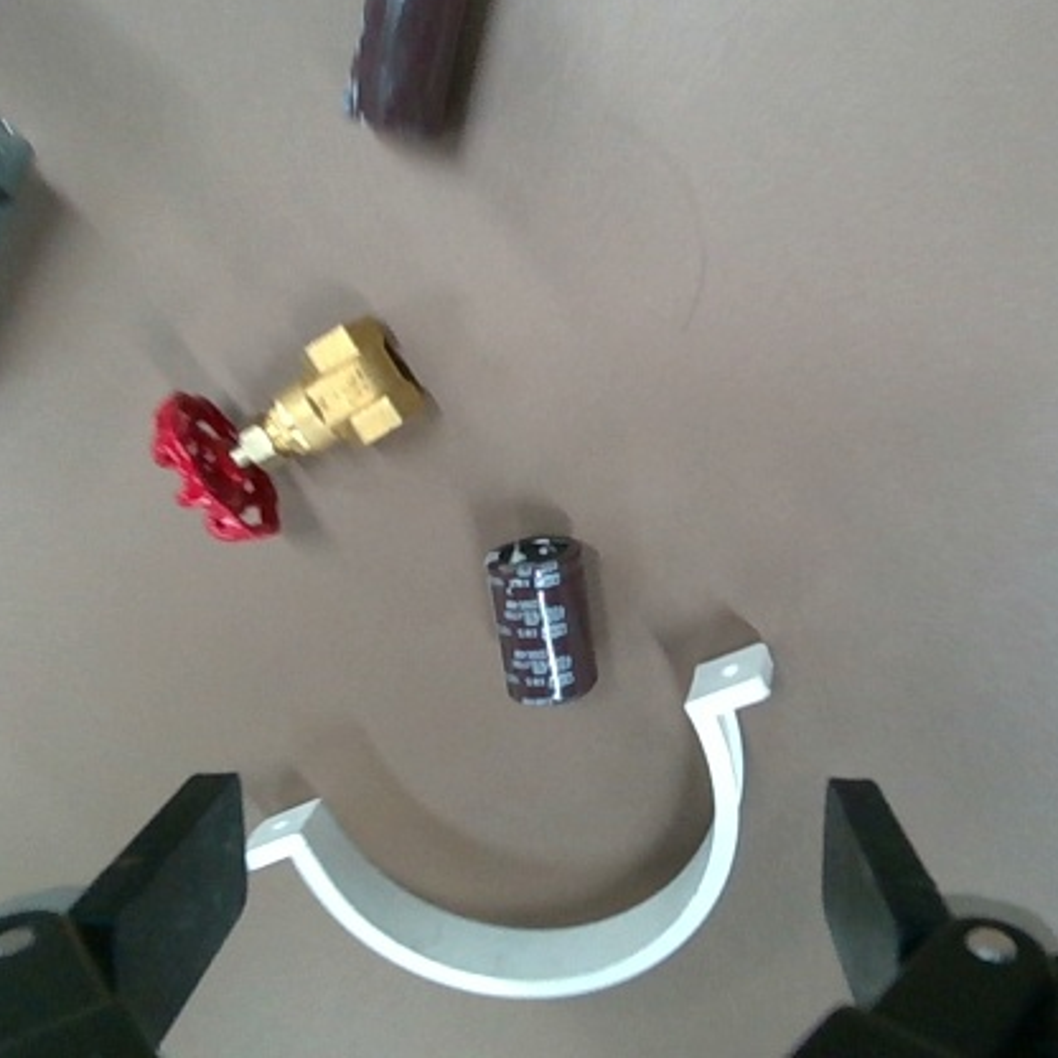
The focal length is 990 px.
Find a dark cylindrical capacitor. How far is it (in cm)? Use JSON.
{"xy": [540, 576], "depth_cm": 29.6}
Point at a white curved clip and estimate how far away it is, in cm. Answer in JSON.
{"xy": [512, 962], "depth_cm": 34.9}
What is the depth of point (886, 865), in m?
0.12
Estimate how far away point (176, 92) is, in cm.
30.1
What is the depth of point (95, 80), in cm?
30.4
